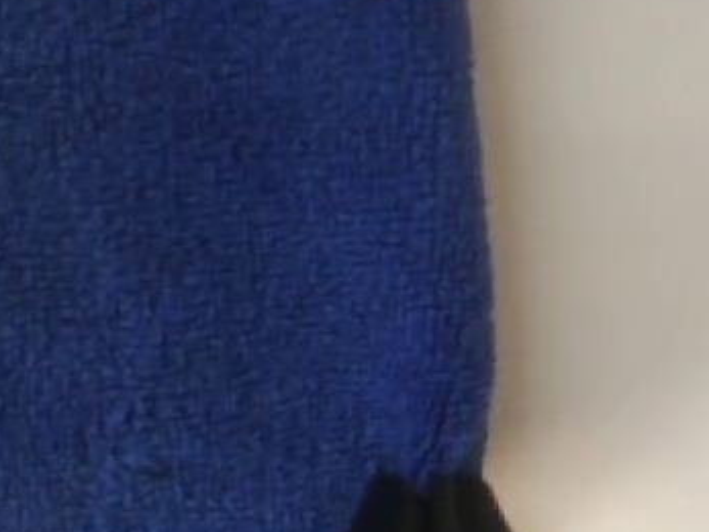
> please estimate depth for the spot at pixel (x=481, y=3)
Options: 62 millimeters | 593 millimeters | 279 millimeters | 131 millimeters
131 millimeters
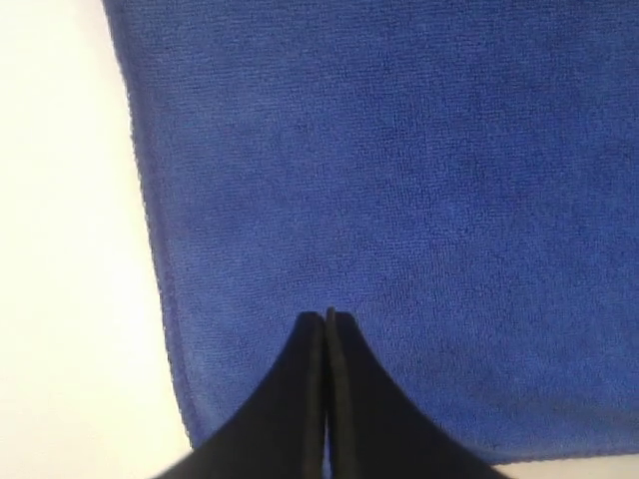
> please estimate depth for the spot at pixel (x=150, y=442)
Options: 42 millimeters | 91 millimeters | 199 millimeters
199 millimeters
